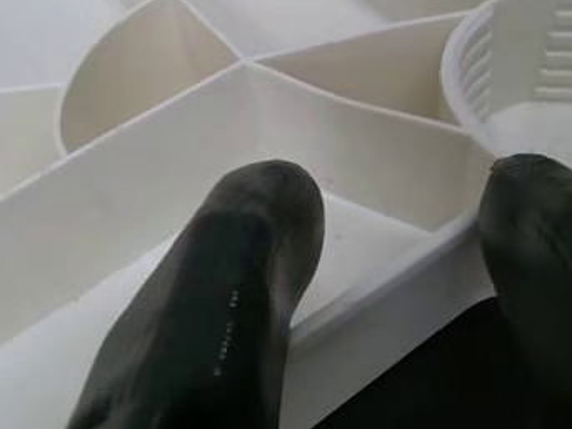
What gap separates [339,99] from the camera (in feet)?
0.395

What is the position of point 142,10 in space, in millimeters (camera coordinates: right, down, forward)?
(-30, -43, 143)

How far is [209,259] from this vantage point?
0.226ft

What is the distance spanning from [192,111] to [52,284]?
41 millimetres

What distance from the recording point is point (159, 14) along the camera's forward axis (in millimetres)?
143

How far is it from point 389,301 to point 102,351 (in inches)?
1.62

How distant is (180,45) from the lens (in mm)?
144

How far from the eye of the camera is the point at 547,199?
0.075 meters

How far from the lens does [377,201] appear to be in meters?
0.131

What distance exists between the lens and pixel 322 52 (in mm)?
126

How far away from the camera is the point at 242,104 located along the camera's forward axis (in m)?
0.128

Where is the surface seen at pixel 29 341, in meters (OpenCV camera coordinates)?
(-0.047, 0.023, 0.133)

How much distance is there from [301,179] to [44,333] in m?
0.069

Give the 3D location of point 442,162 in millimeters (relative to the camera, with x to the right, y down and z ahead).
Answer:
(26, -9, 111)

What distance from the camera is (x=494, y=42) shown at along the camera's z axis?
12.1cm

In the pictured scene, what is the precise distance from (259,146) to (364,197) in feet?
0.075

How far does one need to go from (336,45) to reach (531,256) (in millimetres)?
64
